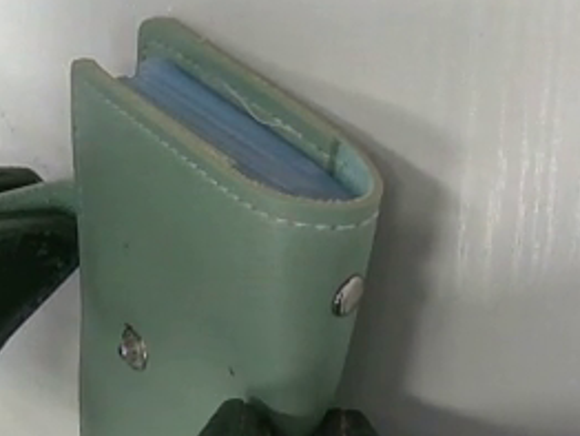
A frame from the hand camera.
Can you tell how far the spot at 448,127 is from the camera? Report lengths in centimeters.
Depth: 12.8 cm.
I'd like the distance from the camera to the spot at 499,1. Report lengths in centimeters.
Depth: 11.8 cm.
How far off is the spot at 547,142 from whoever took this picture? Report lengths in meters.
The camera is 0.116 m from the spot at 547,142.
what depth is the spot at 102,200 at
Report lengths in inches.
I'd estimate 6.6 in.
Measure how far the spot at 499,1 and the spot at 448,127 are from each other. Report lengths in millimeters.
I get 19 mm.
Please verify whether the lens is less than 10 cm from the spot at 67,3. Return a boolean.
false
